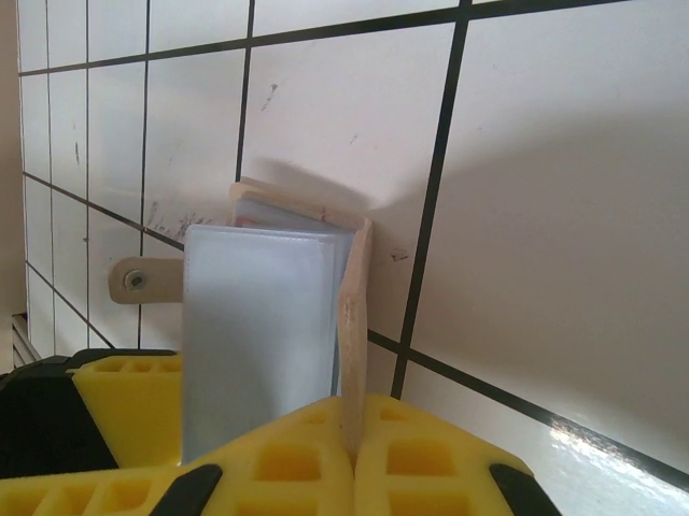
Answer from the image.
Tell me how far into the scene the white tiled table located at (561, 162) sits, measured from the camera.
10.1 cm

Which one is more distant from the lens: the spot at pixel (395, 160) or the spot at pixel (169, 155)?
the spot at pixel (169, 155)

Give me the depth of the spot at pixel (431, 234).
12.6 cm

Between the spot at pixel (278, 368) and the spot at pixel (75, 87), what's closest to the camera?
the spot at pixel (278, 368)

Do you think the spot at pixel (112, 176) or the spot at pixel (230, 406) is closer to the camera?
the spot at pixel (230, 406)

Give the 3D distance separating the spot at pixel (112, 176) and the spot at pixel (395, 160).
23.5 cm

